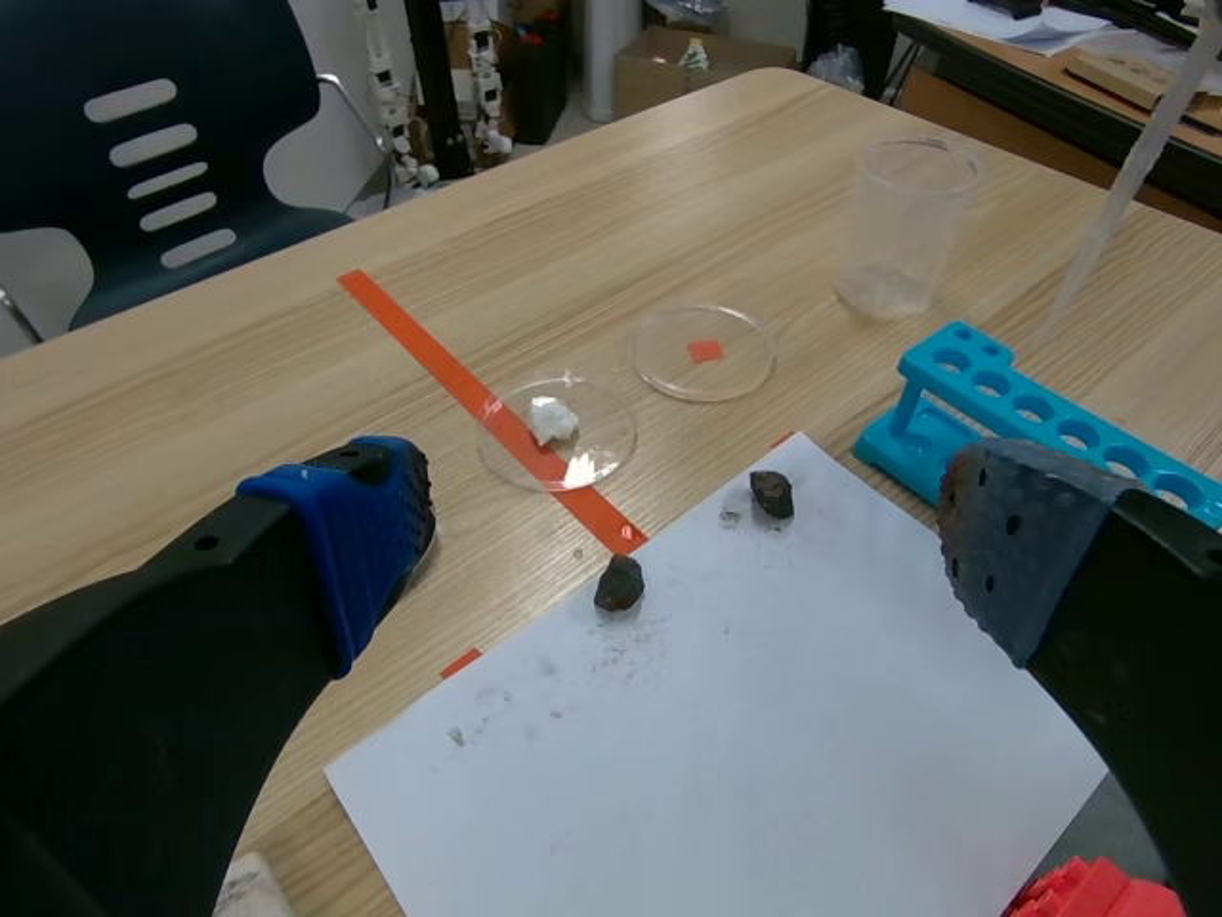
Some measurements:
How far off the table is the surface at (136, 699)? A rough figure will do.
It's 10 inches up.
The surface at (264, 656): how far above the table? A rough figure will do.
Its height is 9 inches.
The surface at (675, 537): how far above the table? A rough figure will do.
Its height is 0 inches.
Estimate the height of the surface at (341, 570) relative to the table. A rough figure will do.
It's 9 inches up.
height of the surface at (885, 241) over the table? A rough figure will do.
Its height is 2 inches.
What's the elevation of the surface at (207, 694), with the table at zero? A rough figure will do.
Its height is 10 inches.
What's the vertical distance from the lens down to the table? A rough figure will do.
The camera is at 12 inches.
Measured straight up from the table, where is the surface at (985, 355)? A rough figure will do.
Its height is 3 inches.
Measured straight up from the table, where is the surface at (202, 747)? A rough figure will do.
It's 9 inches up.
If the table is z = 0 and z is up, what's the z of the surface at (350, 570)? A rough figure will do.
Its height is 9 inches.
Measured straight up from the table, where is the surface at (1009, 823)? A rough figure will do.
It's 0 inches up.
